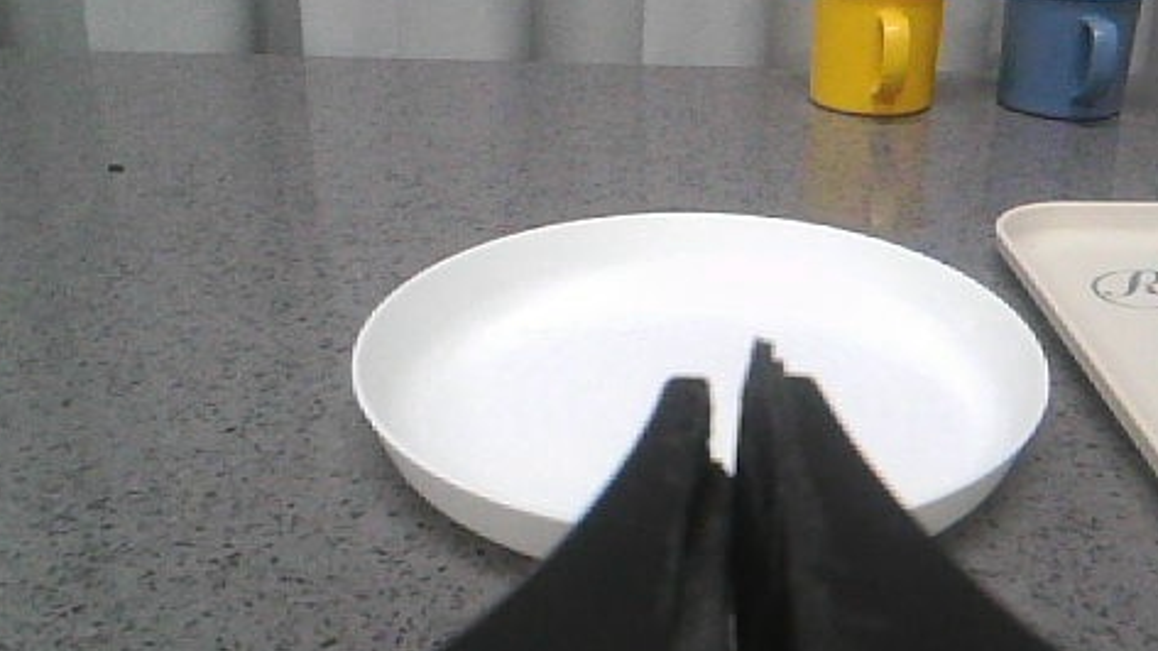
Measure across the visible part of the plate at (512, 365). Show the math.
Physical size ≈ 17.9 cm
Opposite edges: (359, 398), (1043, 356)
Apparent size = √((1043 − 359)² + (398 − 356)²) = 685 px
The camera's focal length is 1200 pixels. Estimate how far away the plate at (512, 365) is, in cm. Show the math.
Distance from the camera = focal length × physical size / apparent size = 1200 × 17.9 / 685 = 31.4 cm
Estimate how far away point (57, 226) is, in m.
0.44
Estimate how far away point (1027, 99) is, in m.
0.64
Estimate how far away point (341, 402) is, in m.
0.33
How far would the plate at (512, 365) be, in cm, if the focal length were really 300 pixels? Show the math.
Distance from the camera = focal length × physical size / apparent size = 300 × 17.9 / 685 = 7.8 cm
